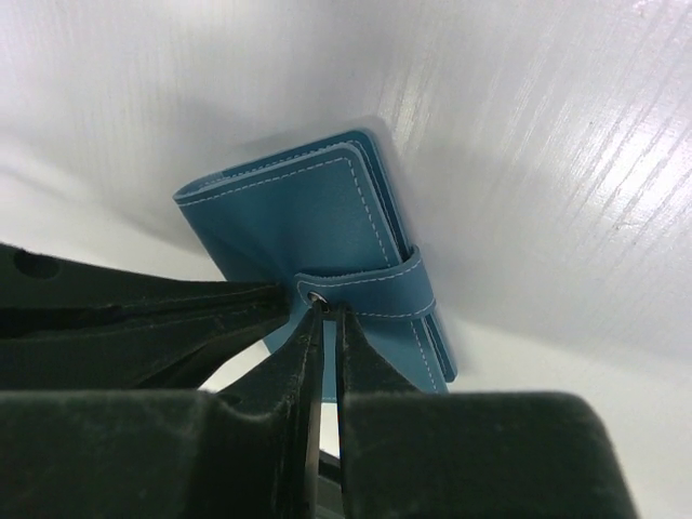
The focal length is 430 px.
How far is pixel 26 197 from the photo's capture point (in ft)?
0.668

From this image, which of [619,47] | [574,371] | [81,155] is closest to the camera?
[619,47]

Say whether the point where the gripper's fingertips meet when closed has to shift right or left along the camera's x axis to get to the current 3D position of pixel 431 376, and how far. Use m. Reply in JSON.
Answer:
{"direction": "right", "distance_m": 0.037}

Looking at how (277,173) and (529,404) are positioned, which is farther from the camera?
(277,173)

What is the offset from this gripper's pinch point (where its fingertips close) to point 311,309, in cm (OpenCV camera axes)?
(-0.7, -0.3, -0.4)

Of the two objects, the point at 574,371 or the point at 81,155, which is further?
the point at 81,155

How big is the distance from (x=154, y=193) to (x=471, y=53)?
0.131 m

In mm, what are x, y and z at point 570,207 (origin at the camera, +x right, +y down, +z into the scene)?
(62, -15, 119)

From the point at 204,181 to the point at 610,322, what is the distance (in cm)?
14.6

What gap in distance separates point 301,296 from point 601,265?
3.81 inches

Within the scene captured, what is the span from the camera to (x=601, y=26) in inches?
3.71

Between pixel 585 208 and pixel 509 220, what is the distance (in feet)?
0.067

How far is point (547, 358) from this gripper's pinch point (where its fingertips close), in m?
0.079

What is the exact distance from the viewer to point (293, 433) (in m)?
0.077

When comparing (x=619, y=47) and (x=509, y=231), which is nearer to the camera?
(x=619, y=47)

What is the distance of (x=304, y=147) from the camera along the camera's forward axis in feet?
0.441

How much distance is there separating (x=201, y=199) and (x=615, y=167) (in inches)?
4.89

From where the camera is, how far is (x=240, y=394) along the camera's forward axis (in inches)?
3.09

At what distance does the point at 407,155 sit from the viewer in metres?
0.127

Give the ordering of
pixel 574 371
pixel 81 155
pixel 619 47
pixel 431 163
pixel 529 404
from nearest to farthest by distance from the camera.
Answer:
pixel 529 404, pixel 619 47, pixel 431 163, pixel 574 371, pixel 81 155

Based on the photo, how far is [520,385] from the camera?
0.535 ft

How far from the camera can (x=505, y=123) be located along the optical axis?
0.112 metres

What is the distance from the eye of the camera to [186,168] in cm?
15.8

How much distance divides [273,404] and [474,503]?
0.159 feet

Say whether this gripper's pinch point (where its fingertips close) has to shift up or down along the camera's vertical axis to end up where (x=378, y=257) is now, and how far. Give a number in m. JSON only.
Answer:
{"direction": "up", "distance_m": 0.021}

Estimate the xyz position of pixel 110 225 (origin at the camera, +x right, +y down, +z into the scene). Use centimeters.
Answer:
(-10.9, -1.7, 19.3)

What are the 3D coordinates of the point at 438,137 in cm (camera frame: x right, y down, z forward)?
(2.5, -3.5, 12.1)
